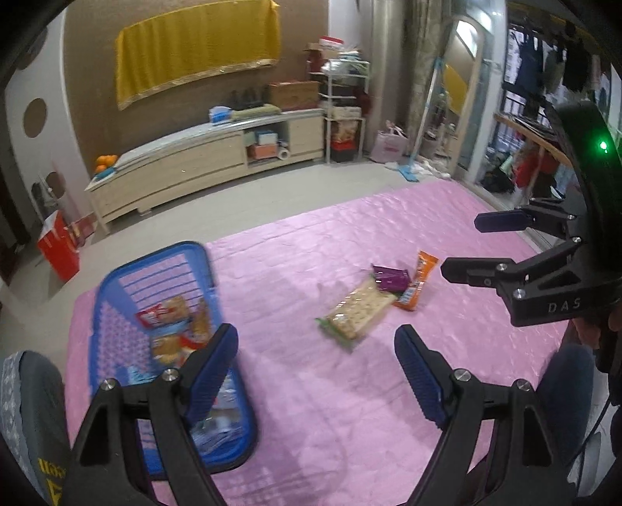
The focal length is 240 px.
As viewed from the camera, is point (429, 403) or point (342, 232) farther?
point (342, 232)

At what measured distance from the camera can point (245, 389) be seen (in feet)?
0.878

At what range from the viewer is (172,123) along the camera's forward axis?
47.93 inches

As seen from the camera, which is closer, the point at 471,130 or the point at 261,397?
the point at 261,397

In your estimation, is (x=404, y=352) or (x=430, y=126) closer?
(x=404, y=352)

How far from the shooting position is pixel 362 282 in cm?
38.8

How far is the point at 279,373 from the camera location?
287 mm

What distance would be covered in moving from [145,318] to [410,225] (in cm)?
53.4

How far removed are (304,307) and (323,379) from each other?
116 millimetres

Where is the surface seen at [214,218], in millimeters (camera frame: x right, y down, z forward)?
(-552, -238, 1210)

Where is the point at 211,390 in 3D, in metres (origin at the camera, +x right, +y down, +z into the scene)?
(-0.040, 0.050, 0.077)

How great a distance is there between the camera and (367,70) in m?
1.205

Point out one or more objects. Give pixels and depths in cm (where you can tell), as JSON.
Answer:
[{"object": "pink mat", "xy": [311, 389], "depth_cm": 27.2}, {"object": "orange bar", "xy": [418, 283], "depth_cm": 35.2}, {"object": "purple pack", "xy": [390, 277], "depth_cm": 37.4}, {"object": "blue plastic basket", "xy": [116, 280], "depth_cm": 23.3}, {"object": "red bag", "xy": [57, 248]}, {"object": "metal shelf rack", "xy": [328, 135], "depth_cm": 148.9}]

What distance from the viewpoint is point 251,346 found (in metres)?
0.311

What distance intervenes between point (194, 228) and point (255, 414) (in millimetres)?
1128

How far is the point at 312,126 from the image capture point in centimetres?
143.0

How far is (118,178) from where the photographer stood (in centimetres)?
98.4

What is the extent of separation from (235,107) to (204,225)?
2.804 feet
